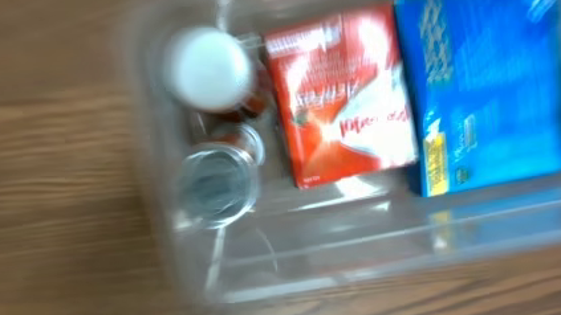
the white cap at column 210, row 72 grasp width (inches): 1.3
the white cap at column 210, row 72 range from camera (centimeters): 15.5
